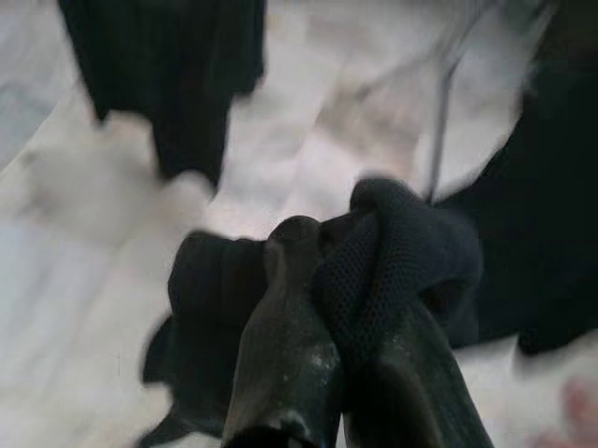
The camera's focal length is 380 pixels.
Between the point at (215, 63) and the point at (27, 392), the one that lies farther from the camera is the point at (27, 392).
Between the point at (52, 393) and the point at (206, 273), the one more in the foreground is the point at (206, 273).
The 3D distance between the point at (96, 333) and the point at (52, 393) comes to 11 centimeters.
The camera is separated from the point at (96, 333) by 68 centimeters.
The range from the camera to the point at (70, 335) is 67 centimeters.
